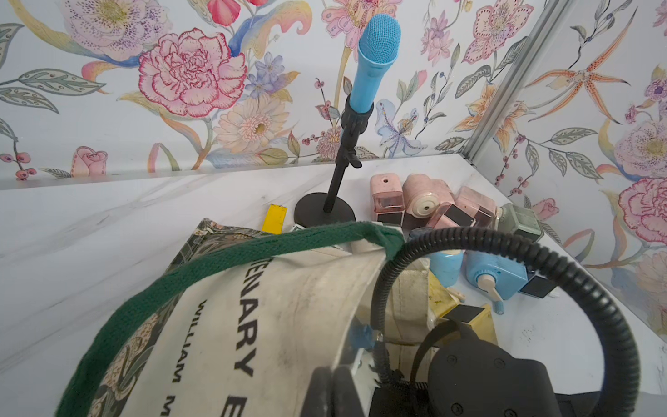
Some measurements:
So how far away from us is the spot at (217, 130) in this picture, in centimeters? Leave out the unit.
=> 55
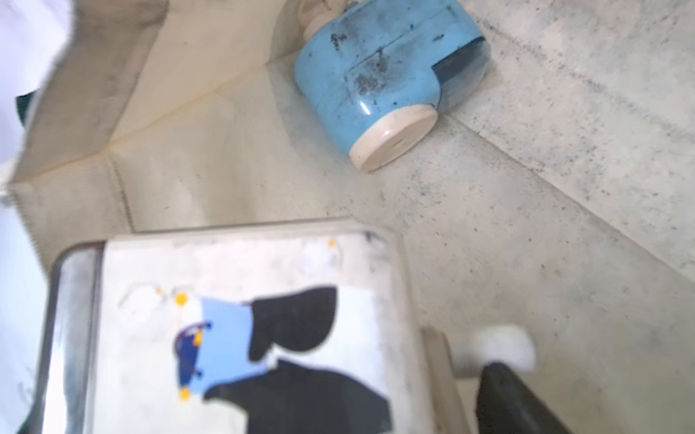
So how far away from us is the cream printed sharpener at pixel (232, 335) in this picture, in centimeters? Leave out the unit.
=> 7
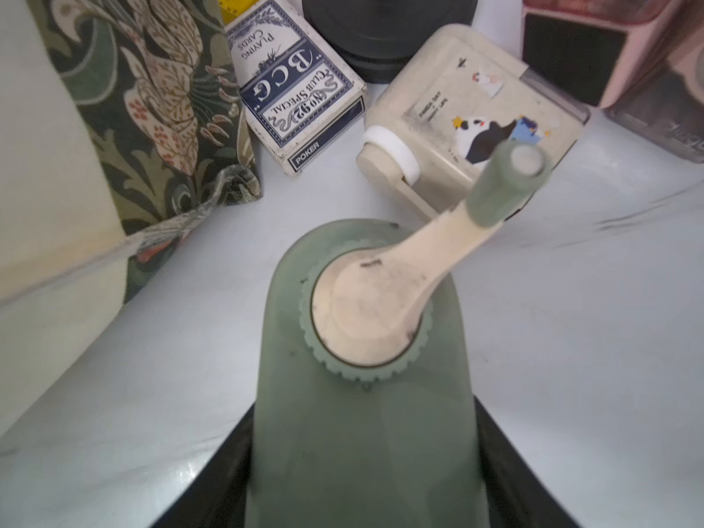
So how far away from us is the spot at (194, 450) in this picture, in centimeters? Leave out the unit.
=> 15
